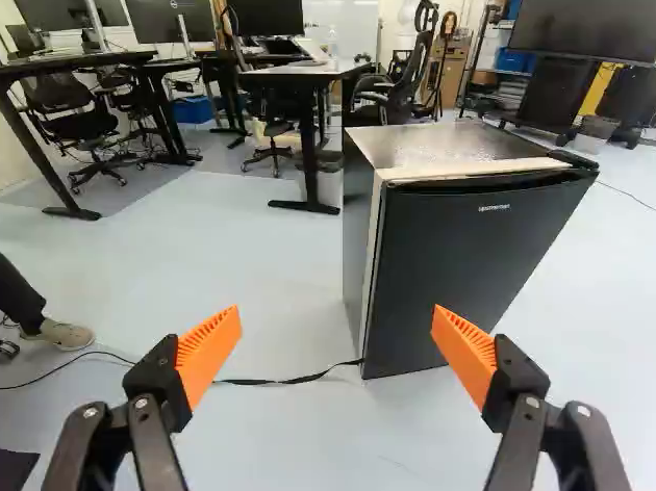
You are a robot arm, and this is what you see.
Which sits further from the lens, the spot at pixel column 403, row 204 or the spot at pixel column 353, row 115? Answer: spot at pixel column 353, row 115
I need to know which is nearer the camera, the spot at pixel column 207, row 122 or the spot at pixel column 503, row 220. Answer: spot at pixel column 503, row 220
What distance separates the spot at pixel column 295, row 349 from the camera in centimetres? Leave out the unit. Answer: 104
